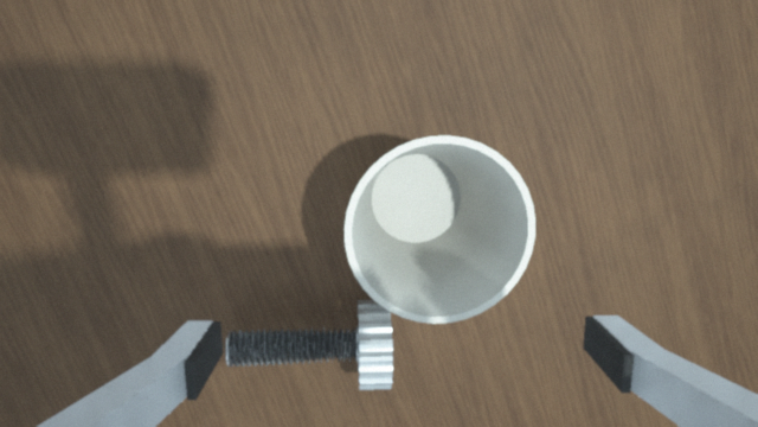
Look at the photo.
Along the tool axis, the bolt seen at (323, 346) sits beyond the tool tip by 0.115 m.
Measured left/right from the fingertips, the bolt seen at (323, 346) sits 0.035 m to the left.
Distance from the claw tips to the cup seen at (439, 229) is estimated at 0.149 m.
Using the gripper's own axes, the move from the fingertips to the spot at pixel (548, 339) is 0.099 m to the right, 0.074 m down and 0.153 m forward.
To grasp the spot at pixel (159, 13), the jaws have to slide left.
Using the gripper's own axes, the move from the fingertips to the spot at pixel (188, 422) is 0.119 m to the left, 0.121 m down and 0.144 m forward.
